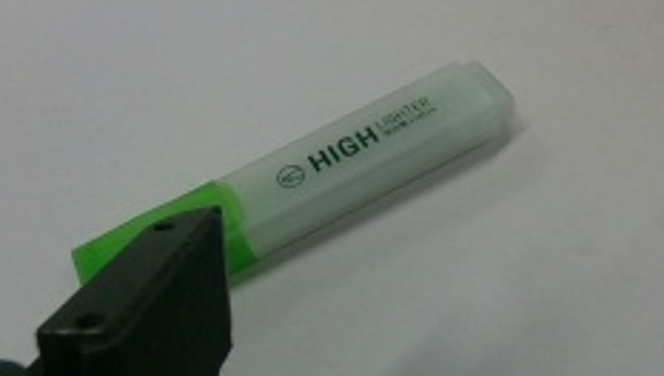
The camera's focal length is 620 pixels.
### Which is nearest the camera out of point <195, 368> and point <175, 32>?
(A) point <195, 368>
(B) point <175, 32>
(A)

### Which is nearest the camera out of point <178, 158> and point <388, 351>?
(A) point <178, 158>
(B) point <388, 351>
(B)

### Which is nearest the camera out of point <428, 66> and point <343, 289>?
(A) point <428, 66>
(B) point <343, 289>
(B)

